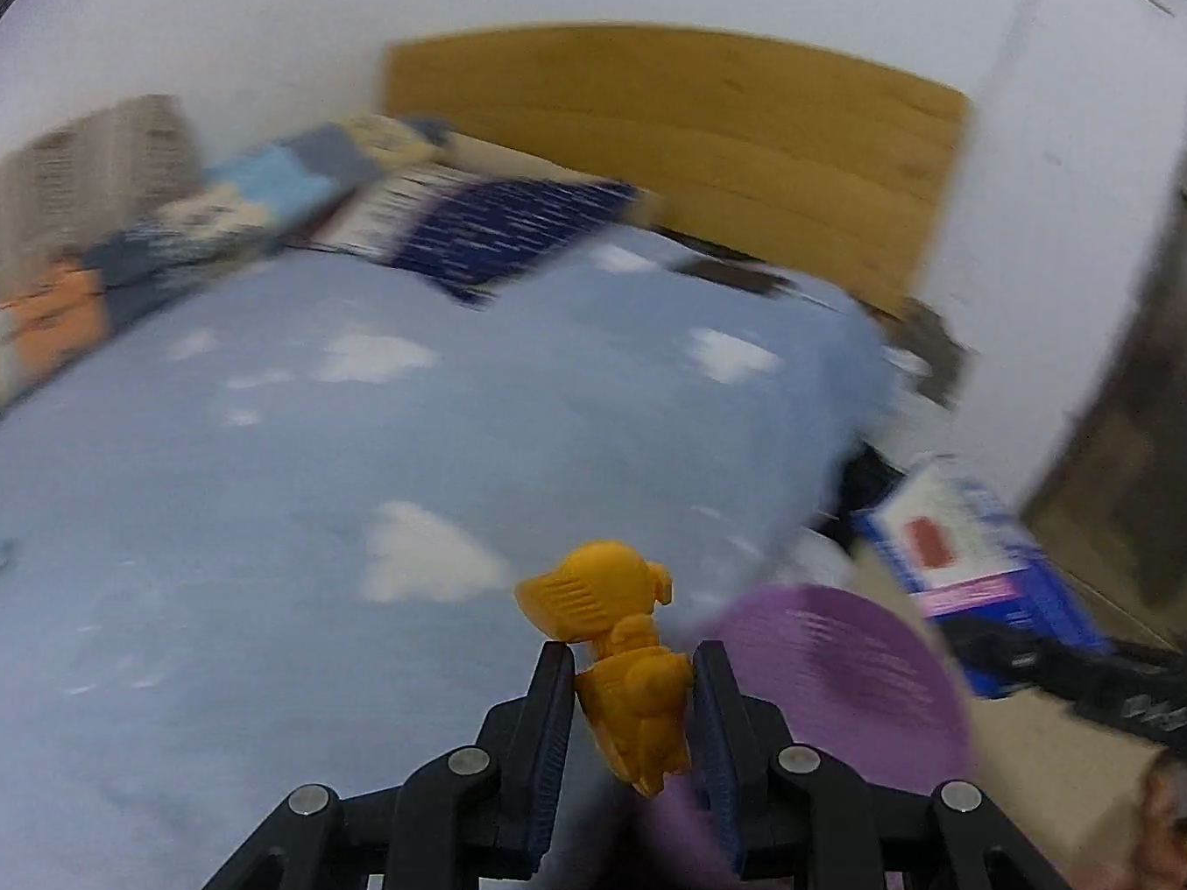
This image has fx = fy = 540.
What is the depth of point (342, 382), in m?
0.46
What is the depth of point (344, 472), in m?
0.37
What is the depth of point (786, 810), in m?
0.07
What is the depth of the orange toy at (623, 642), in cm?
12.4
